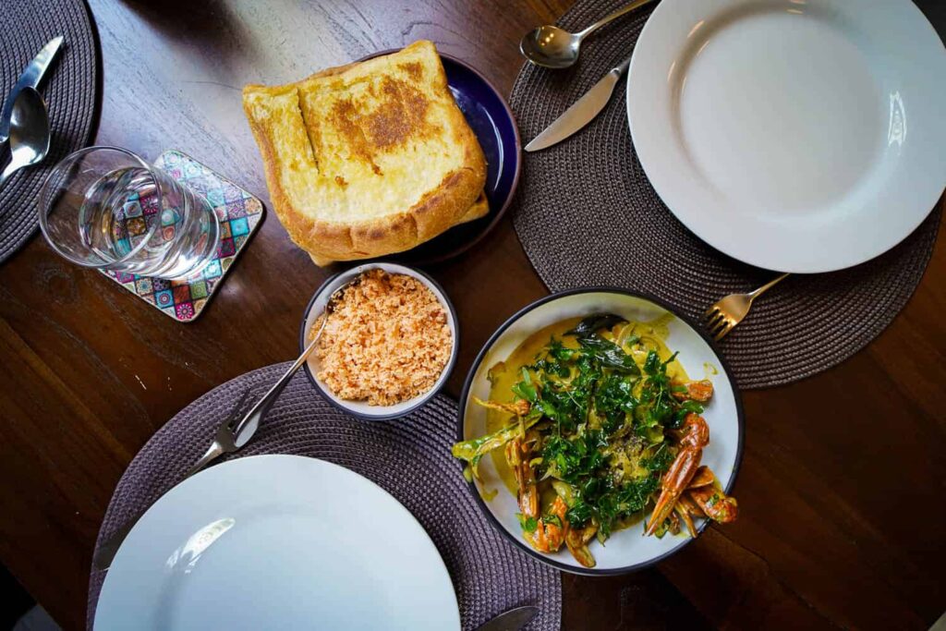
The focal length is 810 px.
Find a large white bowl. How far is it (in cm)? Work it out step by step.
Pixel: (692, 361)
Edge pixels: (592, 572), (615, 290)
Span in pixels = √((615 - 592)² + (572 - 290)²) = 283 px
Real span ≈ 21.1 cm
Distance = focal length × real span / span in pixels = 810 × 21.1 / 283 = 60.4 cm
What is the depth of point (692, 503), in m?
0.599
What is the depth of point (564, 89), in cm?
66.6
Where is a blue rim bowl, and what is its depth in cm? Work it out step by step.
Pixel: (573, 309)
Edge pixels: (587, 286), (609, 574)
Span in pixels = √((609 - 587)² + (574 - 286)²) = 289 px
Real span ≈ 21.2 cm
Distance = focal length × real span / span in pixels = 810 × 21.2 / 289 = 59.4 cm
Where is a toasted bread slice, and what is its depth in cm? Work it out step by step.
Pixel: (368, 155)
Edge pixels: (260, 151), (483, 159)
Span in pixels = √((483 - 260)² + (159 - 151)²) = 223 px
Real span ≈ 17.7 cm
Distance = focal length × real span / span in pixels = 810 × 17.7 / 223 = 64.3 cm
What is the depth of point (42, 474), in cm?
69.1
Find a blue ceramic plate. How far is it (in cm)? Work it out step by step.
Pixel: (495, 151)
Edge pixels: (461, 252), (485, 78)
Span in pixels = √((485 - 461)² + (252 - 78)²) = 176 px
Real span ≈ 14.3 cm
Distance = focal length × real span / span in pixels = 810 × 14.3 / 176 = 65.8 cm
